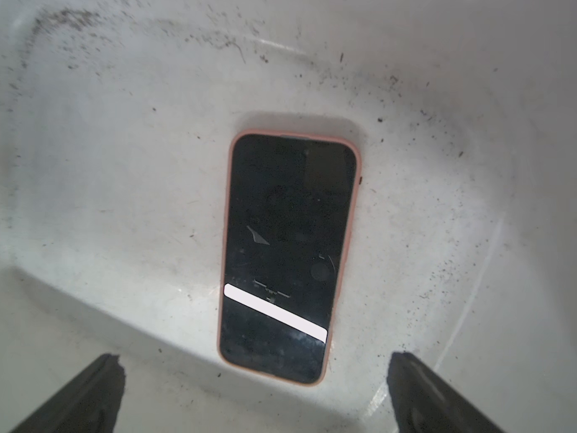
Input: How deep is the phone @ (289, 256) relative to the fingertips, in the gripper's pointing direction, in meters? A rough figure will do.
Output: I'd say 0.08 meters.
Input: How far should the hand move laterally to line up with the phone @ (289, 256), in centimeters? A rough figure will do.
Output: 2 centimeters right, approximately.
